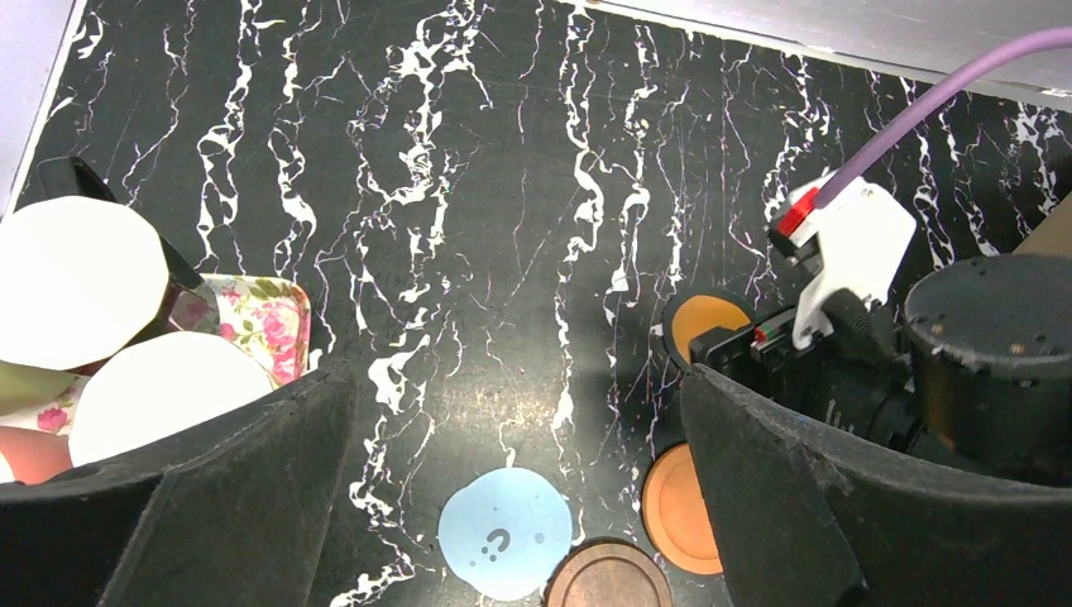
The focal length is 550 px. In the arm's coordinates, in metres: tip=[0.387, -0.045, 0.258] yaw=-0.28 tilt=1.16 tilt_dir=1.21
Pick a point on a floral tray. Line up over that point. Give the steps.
Floral tray: at (266, 310)
Where the gripper would land: (454, 427)
Offset right in the image ≈ -0.131 m
Offset up in the image ≈ 0.076 m
Image right, in the arm's axes = (cos(yaw), sin(yaw)) = (cos(-0.28), sin(-0.28)) = (0.961, -0.276)
Image up, in the arm's axes = (-sin(yaw), cos(yaw)) = (0.276, 0.961)
Move = offset right × image right + offset up × image up = -0.131 × (0.961, -0.276) + 0.076 × (0.276, 0.961) = (-0.105, 0.109) m
Target = tip + move = (0.387, -0.045) + (-0.105, 0.109) = (0.282, 0.064) m
Length of the move = √((-0.105)² + 0.109²) = 0.151 m
Lined up to begin with (within 0.02 m)? 0.151 ≥ 0.02, so no
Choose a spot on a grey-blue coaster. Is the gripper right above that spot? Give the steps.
Grey-blue coaster: at (503, 519)
Where the gripper would land: (454, 427)
Offset right in the image ≈ 0.035 m
Offset up in the image ≈ -0.060 m
Image right, in the arm's axes = (cos(yaw), sin(yaw)) = (cos(-0.28), sin(-0.28)) = (0.961, -0.276)
Image up, in the arm's axes = (-sin(yaw), cos(yaw)) = (0.276, 0.961)
Move = offset right × image right + offset up × image up = 0.035 × (0.961, -0.276) + (-0.060) × (0.276, 0.961) = (0.017, -0.067) m
Target = tip + move = (0.387, -0.045) + (0.017, -0.067) = (0.404, -0.112) m
Length of the move = √(0.017² + (-0.067)²) = 0.069 m
Lined up (within 0.02 m)? 0.069 ≥ 0.02, so no
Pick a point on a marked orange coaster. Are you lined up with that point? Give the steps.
Marked orange coaster: at (671, 500)
Where the gripper would land: (454, 427)
Offset right in the image ≈ 0.154 m
Offset up in the image ≈ -0.048 m
Image right, in the arm's axes = (cos(yaw), sin(yaw)) = (cos(-0.28), sin(-0.28)) = (0.961, -0.276)
Image up, in the arm's axes = (-sin(yaw), cos(yaw)) = (0.276, 0.961)
Move = offset right × image right + offset up × image up = 0.154 × (0.961, -0.276) + (-0.048) × (0.276, 0.961) = (0.135, -0.089) m
Target = tip + move = (0.387, -0.045) + (0.135, -0.089) = (0.522, -0.134) m
Length of the move = √(0.135² + (-0.089)²) = 0.162 m
Lined up (within 0.02 m)? 0.162 ≥ 0.02, so no
